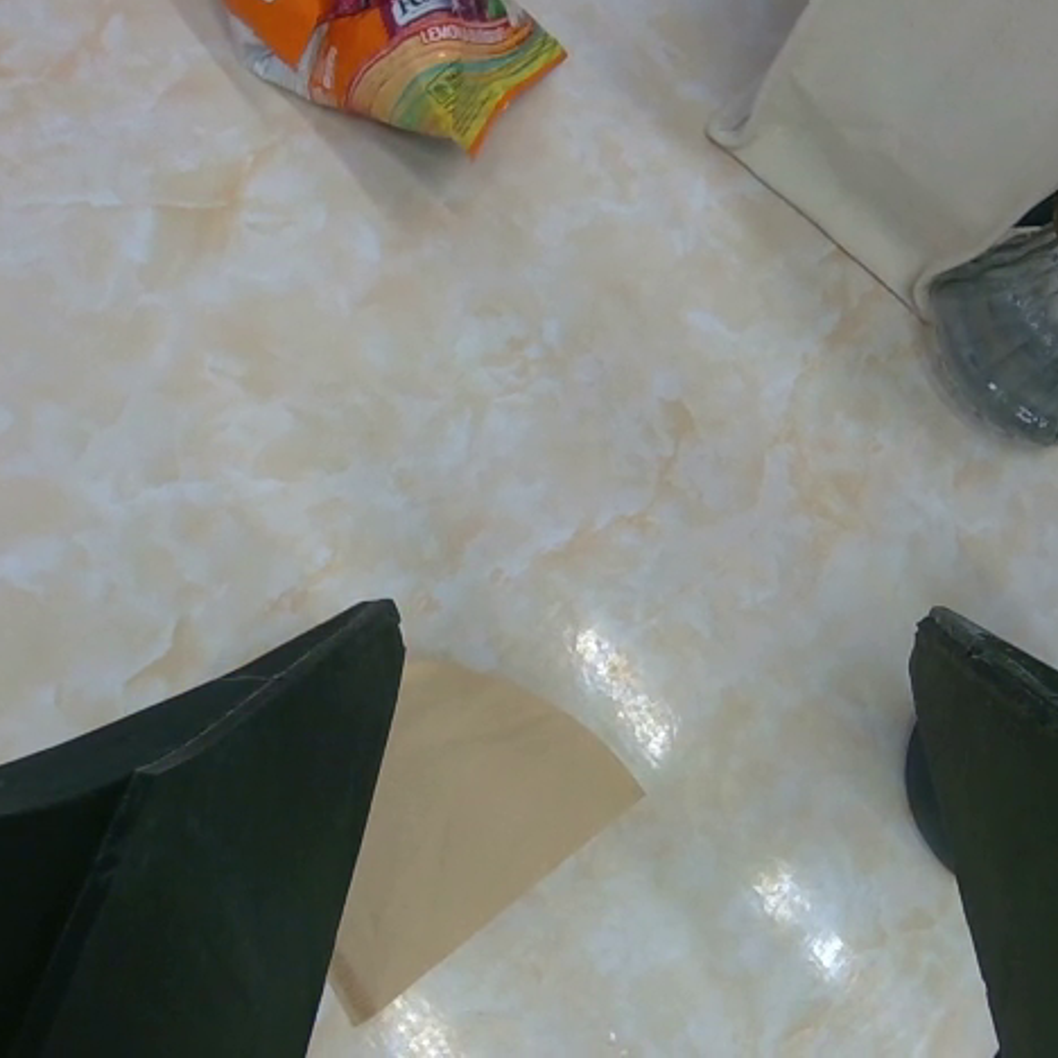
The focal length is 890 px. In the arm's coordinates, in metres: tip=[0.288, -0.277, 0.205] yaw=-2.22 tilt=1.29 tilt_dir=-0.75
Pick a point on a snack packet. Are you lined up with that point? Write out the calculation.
Snack packet: at (430, 53)
Where the gripper would land if lowered vertically: (494, 757)
Offset right in the image ≈ -0.049 m
Offset up in the image ≈ 0.247 m
Image right, in the arm's axes = (cos(yaw), sin(yaw)) = (cos(-2.22), sin(-2.22)) = (-0.605, -0.797)
Image up, in the arm's axes = (-sin(yaw), cos(yaw)) = (0.797, -0.605)
Move = offset right · image right + offset up · image up = -0.049 · (-0.605, -0.797) + 0.247 · (0.797, -0.605) = (0.227, -0.110) m
New position = tip + move = (0.288, -0.277) + (0.227, -0.110) = (0.515, -0.387) m
Distance to move = √(0.227² + (-0.110)²) = 0.252 m
Lined up (within 0.02 m)? 0.252 ≥ 0.02, so no
